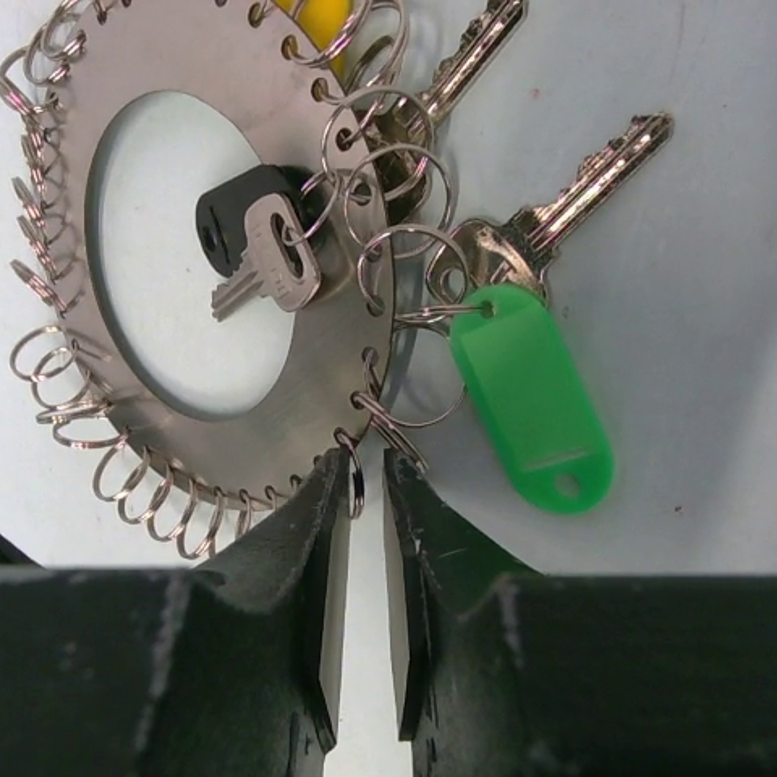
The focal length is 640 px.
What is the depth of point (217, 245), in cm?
15.8
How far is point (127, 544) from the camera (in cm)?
22.8
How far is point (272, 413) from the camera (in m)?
0.163
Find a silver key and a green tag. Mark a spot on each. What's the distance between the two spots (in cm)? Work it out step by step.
Silver key: pixel (275, 271), depth ≈ 14.1 cm
Green tag: pixel (520, 376), depth ≈ 12.6 cm
Difference in the image plane ≈ 5.6 cm
Depth difference = 14.1 − 12.6 = 1.5 cm
Distance = √(difference in the image plane² + depth difference²) = √(5.6² + 1.5²) = 5.8 cm
